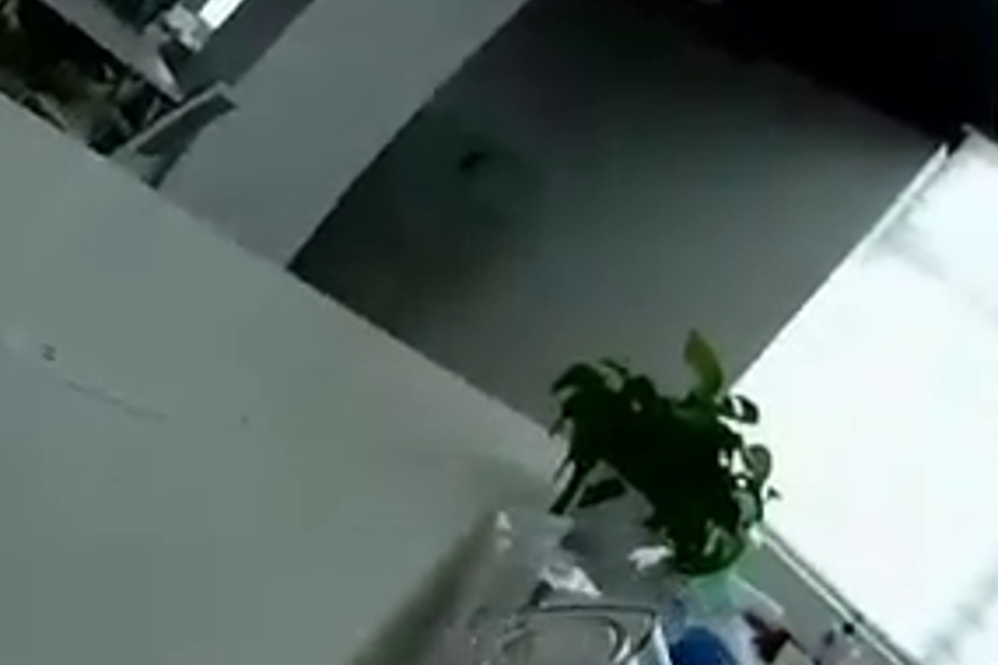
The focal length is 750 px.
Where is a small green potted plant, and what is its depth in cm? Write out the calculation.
Position in the image: (667, 456)
Endpoints: (557, 491), (754, 441)
Apparent size = sqrt((754 - 557)**2 + (491 - 441)**2) = 203 px
Actual size ~ 30.8 cm
Depth = focal length * actual size / apparent size = 750 * 30.8 / 203 = 113.8 cm
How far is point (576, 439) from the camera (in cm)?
110.7
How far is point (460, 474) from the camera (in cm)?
96.4
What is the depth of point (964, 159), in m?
2.67
